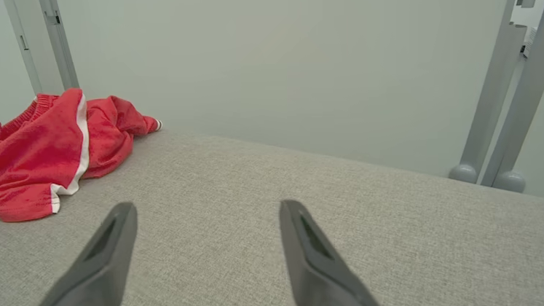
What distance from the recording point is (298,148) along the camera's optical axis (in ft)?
2.617

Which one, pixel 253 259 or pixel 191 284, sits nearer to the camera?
pixel 191 284

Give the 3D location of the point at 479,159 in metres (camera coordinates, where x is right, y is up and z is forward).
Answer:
(0.340, -0.013, 0.679)

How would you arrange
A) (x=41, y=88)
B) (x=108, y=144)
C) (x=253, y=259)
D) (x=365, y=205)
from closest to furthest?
(x=253, y=259) → (x=365, y=205) → (x=108, y=144) → (x=41, y=88)

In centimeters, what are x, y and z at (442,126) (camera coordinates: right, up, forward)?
(28.1, 4.2, 67.9)

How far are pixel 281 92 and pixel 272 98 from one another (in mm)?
24

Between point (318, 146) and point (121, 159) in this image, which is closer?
point (121, 159)

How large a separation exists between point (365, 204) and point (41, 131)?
318 mm

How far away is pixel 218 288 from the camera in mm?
237

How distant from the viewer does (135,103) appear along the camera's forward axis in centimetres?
92.7

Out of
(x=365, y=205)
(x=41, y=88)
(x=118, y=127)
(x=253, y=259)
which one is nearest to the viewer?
(x=253, y=259)

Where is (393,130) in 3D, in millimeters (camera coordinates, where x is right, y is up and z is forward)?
(213, 38, 711)

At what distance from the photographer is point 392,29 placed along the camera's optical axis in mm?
645

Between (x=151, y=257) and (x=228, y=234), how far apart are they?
0.212ft

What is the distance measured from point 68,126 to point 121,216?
302mm

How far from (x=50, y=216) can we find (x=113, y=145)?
0.106m

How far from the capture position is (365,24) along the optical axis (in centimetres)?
65.6

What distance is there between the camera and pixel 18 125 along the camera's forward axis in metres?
0.397

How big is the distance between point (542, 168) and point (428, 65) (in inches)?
9.49

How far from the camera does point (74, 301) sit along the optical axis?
2.55 inches

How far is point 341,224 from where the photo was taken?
1.010 feet

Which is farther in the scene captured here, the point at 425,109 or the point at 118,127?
the point at 425,109

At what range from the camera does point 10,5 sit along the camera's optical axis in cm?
78.8
